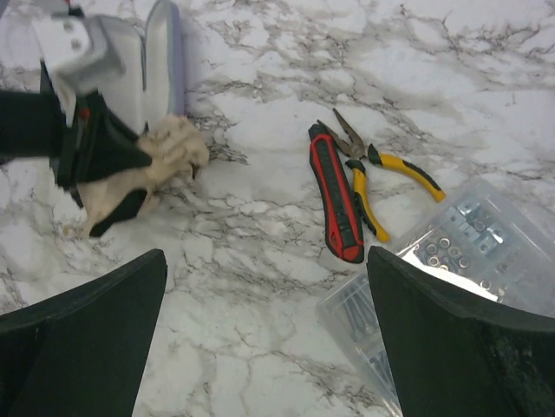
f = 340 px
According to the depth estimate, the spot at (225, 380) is 0.378 meters from the camera.
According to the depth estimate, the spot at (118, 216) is 0.354 meters from the camera.
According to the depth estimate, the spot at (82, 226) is 0.465 meters from the camera.
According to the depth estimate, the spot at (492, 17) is 0.374 meters from the camera.
